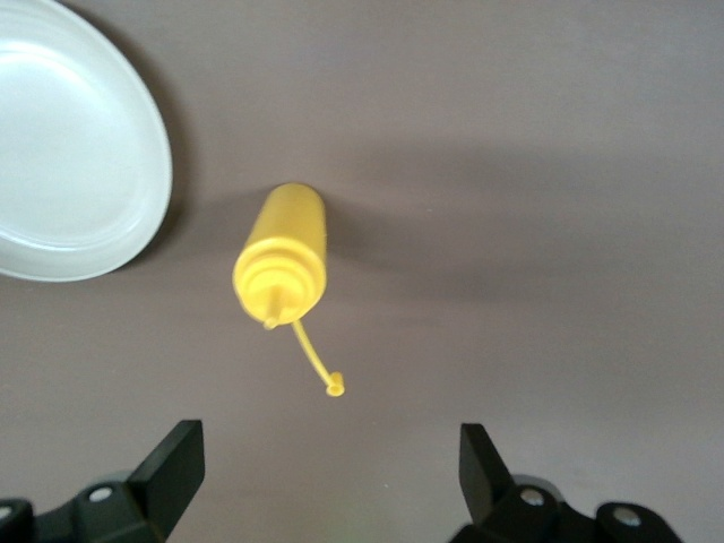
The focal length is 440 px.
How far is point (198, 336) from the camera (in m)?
0.401
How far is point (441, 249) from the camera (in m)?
0.383
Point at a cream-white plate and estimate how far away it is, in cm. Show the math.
Pixel: (84, 140)
Edge pixels: (85, 23), (85, 277)
Apparent span = 277 - 23 = 254 px
True span ≈ 18.1 cm
Distance from the camera = focal length × true span / apparent span = 440 × 18.1 / 254 = 31.4 cm
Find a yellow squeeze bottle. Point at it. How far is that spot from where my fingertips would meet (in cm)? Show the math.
Where the fingertips would meet: at (336, 432), depth ≈ 16.4 cm
Yellow squeeze bottle: at (279, 270), depth ≈ 21.7 cm
Forward = object depth - fingertip depth = 21.7 - 16.4 = 5.3 cm
Right of the fingertips ≈ -3.1 cm
Down from the fingertips ≈ -6.1 cm
Straight-line distance = √(forward² + right² + down²) = √(5.3² + (-3.1)² + (-6.1)²) = 8.7 cm
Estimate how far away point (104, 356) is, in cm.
40.1
